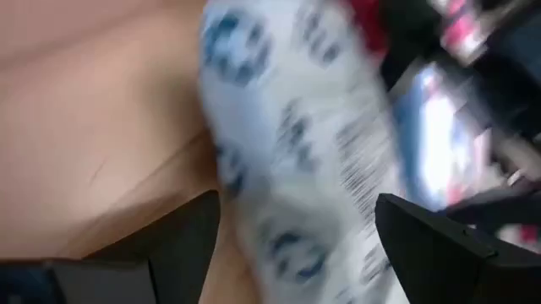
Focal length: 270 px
Input: Compared with the spot at pixel (57, 183), is the spot at pixel (358, 198) closer to the camera?
Output: no
Input: Compared with the spot at pixel (9, 181), is the spot at pixel (138, 121) closer to the camera?
Output: no
Input: Checking: how far is the spot at pixel (4, 210) from my camera right now (inches)? Roughly is fine.
Output: The spot at pixel (4, 210) has a depth from the camera of 3 in.
Input: Along the viewing direction, how far away is the spot at pixel (13, 53) (inches)? Roughly is fine.
Output: The photo places the spot at pixel (13, 53) at a depth of 3 in.
Input: Let me know the depth of the spot at pixel (58, 23). Give it in inches. Roughly is fine.
Output: The distance between the lens and the spot at pixel (58, 23) is 4 in.
Input: What's the distance between the spot at pixel (57, 183) and the spot at pixel (358, 198) (inches)? Roughly is fine.
Output: The spot at pixel (57, 183) and the spot at pixel (358, 198) are 4 in apart.
